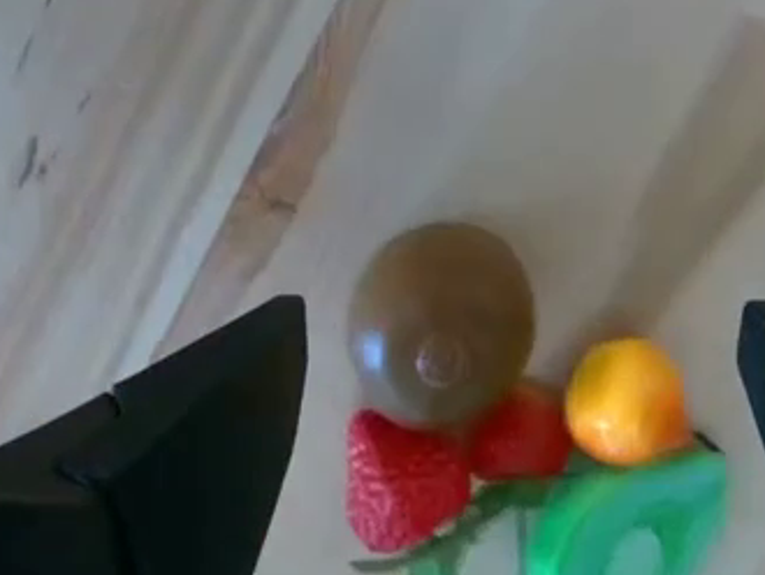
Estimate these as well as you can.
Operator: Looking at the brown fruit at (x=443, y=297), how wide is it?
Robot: 4.6 centimetres
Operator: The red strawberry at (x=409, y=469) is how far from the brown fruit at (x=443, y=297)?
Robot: 4.4 centimetres
